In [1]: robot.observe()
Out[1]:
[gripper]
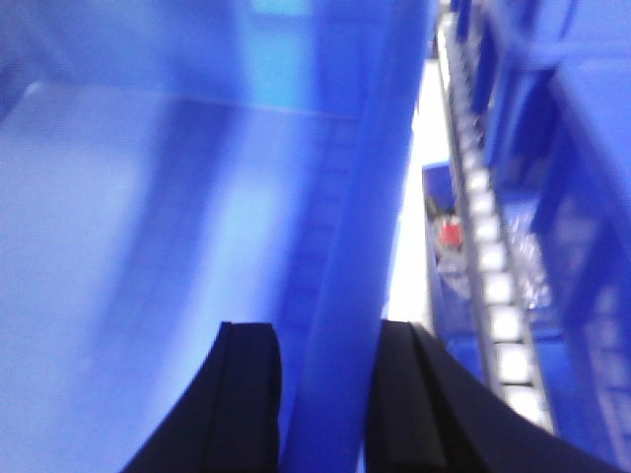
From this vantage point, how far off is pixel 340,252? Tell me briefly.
Roughly 5.5 inches from the viewpoint.
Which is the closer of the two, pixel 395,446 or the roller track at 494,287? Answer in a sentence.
The nearer one is pixel 395,446.
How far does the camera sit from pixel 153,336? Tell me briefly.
Around 11.1 inches.
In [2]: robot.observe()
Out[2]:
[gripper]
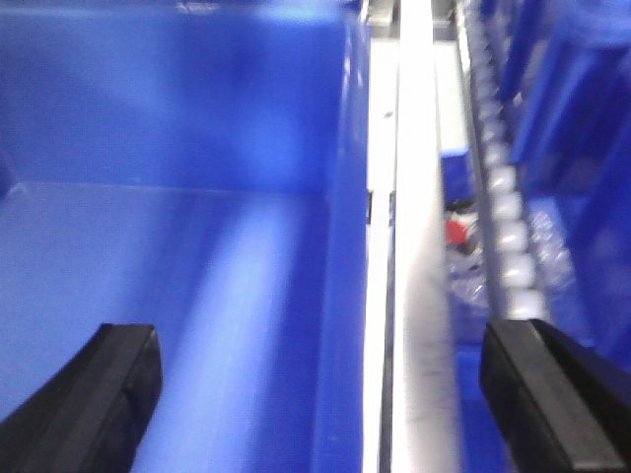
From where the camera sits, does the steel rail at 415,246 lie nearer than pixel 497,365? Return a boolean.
False
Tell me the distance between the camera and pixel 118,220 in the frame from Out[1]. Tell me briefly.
Depth: 12.6 inches.
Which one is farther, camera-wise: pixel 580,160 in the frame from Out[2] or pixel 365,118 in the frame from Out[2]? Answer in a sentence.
Pixel 580,160 in the frame from Out[2] lies farther out.
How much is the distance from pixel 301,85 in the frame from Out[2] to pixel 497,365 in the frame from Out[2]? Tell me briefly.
11.3 inches
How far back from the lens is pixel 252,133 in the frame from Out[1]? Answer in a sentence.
It's 13.5 inches away.
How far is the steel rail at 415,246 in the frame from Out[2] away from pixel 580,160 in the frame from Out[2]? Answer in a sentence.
It comes to 5.3 inches.
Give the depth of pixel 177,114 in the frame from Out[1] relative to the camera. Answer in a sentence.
It's about 14.0 inches away.
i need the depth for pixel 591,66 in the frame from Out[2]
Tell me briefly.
Maybe 12.0 inches.
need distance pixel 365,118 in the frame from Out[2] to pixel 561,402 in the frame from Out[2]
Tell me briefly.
Roughly 8.5 inches in a straight line.
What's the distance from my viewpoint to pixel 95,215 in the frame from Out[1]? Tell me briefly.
About 12.7 inches.
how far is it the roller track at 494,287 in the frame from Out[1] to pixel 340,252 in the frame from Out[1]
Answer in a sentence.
They're about 12.6 inches apart.
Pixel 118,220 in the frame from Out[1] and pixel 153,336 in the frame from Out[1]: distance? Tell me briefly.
3.4 inches or so.
